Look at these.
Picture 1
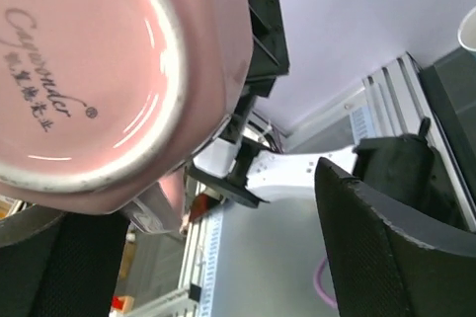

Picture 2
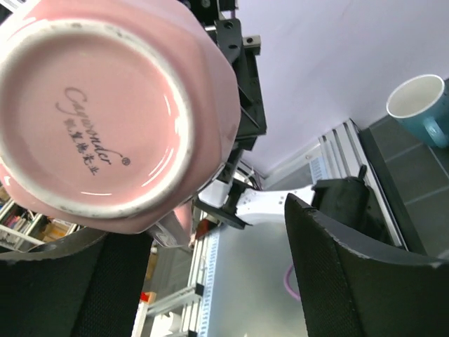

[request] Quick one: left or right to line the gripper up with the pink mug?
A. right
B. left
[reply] B
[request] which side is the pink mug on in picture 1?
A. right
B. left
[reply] B
